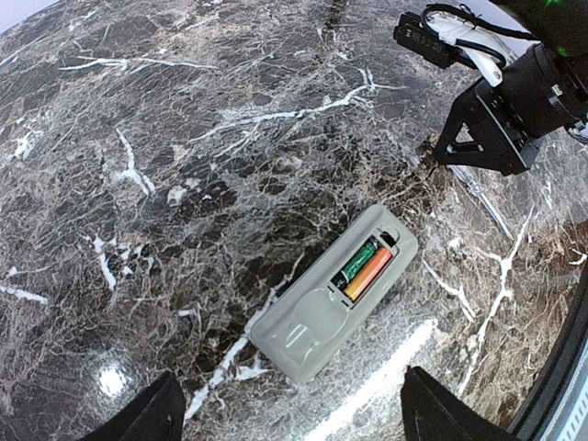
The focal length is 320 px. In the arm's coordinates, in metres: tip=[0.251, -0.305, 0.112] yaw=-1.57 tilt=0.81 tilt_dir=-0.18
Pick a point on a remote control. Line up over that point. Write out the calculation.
Remote control: pixel (333, 296)
Spot straight below the gripper: (262, 366)
Offset right in the picture ≈ 0.040 m
Offset up in the picture ≈ 0.042 m
Picture right, in the arm's axes = (cos(yaw), sin(yaw)) = (cos(-1.57), sin(-1.57)) = (0.001, -1.000)
Picture up, in the arm's axes = (-sin(yaw), cos(yaw)) = (1.000, 0.001)
Move = offset right × picture right + offset up × picture up = 0.040 × (0.001, -1.000) + 0.042 × (1.000, 0.001) = (0.042, -0.040) m
Goal = tip + move = (0.251, -0.305) + (0.042, -0.040) = (0.293, -0.345) m
Distance to move = √(0.042² + (-0.040)²) = 0.058 m
Lined up already (within 0.02 m)? 0.058 ≥ 0.02, so no
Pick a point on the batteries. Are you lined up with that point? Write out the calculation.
Batteries: pixel (364, 268)
Spot straight below the gripper: (262, 366)
Offset right in the picture ≈ 0.063 m
Offset up in the picture ≈ 0.061 m
Picture right, in the arm's axes = (cos(yaw), sin(yaw)) = (cos(-1.57), sin(-1.57)) = (0.001, -1.000)
Picture up, in the arm's axes = (-sin(yaw), cos(yaw)) = (1.000, 0.001)
Move = offset right × picture right + offset up × picture up = 0.063 × (0.001, -1.000) + 0.061 × (1.000, 0.001) = (0.061, -0.063) m
Goal = tip + move = (0.251, -0.305) + (0.061, -0.063) = (0.312, -0.368) m
Distance to move = √(0.061² + (-0.063)²) = 0.088 m
Lined up (within 0.02 m)? 0.088 ≥ 0.02, so no
